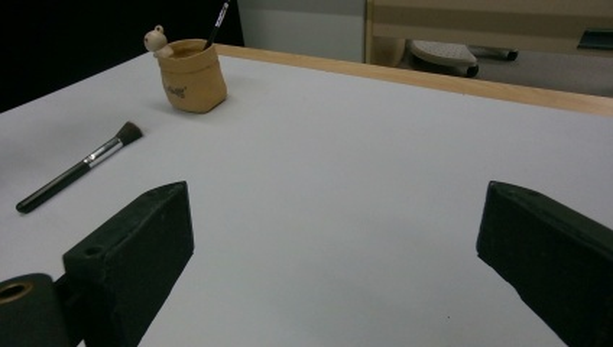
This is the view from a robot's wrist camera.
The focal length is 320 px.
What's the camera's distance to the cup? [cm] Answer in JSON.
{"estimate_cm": 39.3}

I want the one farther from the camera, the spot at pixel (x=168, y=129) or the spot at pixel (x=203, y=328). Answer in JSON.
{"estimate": "spot at pixel (x=168, y=129)"}

